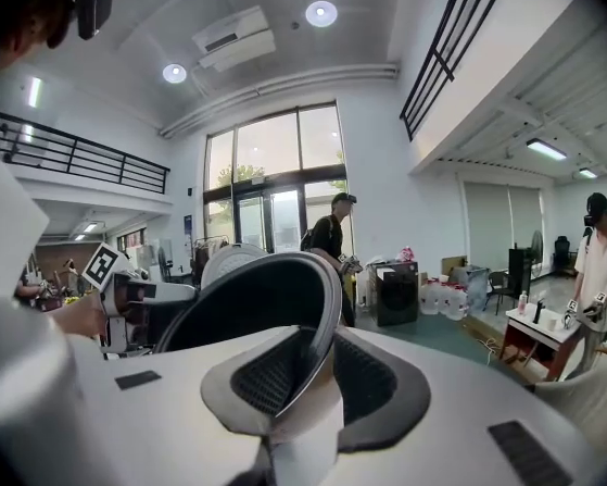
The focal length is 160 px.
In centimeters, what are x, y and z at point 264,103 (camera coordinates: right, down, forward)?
(-98.6, -329.6, 322.3)

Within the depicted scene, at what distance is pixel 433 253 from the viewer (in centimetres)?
253.6

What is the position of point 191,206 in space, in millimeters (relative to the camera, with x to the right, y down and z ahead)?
(-2780, -918, 3667)

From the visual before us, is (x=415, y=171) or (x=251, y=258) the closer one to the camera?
(x=251, y=258)

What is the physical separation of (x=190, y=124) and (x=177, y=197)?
1.982 meters

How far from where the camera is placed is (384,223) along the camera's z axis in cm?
275.4

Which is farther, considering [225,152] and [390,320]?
[225,152]

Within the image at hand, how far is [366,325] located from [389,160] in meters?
2.913

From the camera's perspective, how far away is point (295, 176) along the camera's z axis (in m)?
3.339

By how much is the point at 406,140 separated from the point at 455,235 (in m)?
2.093

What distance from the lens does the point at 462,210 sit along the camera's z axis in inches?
93.04

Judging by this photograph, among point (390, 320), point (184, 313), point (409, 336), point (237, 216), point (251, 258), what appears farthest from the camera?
point (237, 216)

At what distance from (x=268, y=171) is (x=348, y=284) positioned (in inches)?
116.56

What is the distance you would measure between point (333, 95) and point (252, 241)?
3829 millimetres

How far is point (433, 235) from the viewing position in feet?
8.295

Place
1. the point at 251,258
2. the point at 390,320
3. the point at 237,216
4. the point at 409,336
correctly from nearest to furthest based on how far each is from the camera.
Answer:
1. the point at 251,258
2. the point at 409,336
3. the point at 390,320
4. the point at 237,216

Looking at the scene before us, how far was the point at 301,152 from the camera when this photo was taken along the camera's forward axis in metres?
3.343

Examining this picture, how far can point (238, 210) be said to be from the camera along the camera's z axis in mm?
3678

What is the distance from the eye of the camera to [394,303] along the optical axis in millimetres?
1891

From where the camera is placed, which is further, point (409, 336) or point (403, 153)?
point (403, 153)

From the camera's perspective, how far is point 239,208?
3.678 meters

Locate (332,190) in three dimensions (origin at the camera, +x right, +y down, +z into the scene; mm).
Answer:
(591, -1075, 3253)

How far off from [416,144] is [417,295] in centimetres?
233.0
